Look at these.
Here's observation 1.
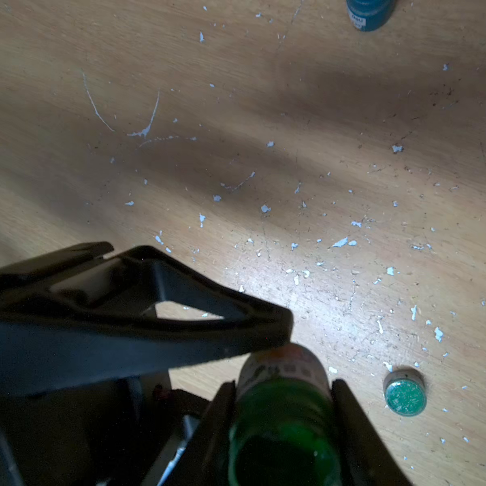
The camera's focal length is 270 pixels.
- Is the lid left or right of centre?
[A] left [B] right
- [B]
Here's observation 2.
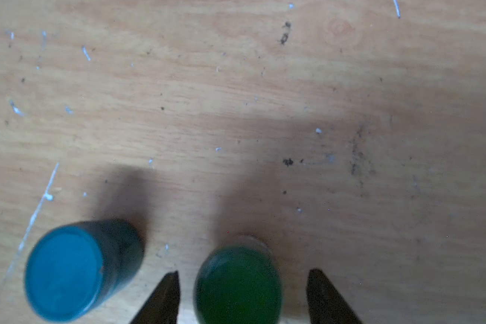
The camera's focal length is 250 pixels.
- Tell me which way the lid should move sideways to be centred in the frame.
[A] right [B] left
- [A]
